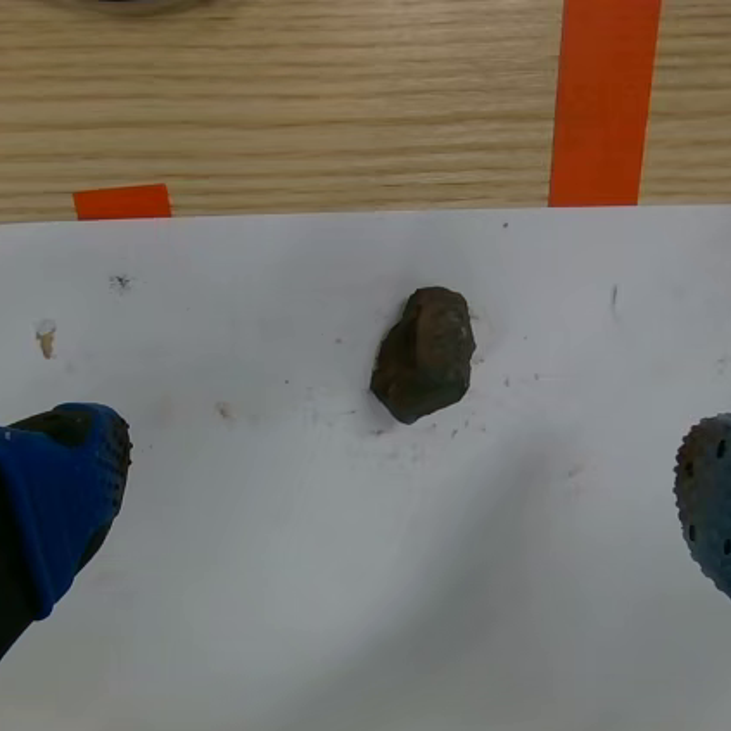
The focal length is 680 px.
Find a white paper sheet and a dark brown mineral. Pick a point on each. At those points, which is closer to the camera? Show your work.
White paper sheet: pixel (337, 657), depth ~ 18.5 cm
Dark brown mineral: pixel (424, 355), depth ~ 13.7 cm
Compare the depths: 13.7 < 18.5
Closer to the camera: dark brown mineral
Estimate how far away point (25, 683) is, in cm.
18.2
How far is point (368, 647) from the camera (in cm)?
18.4
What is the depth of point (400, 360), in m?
0.143
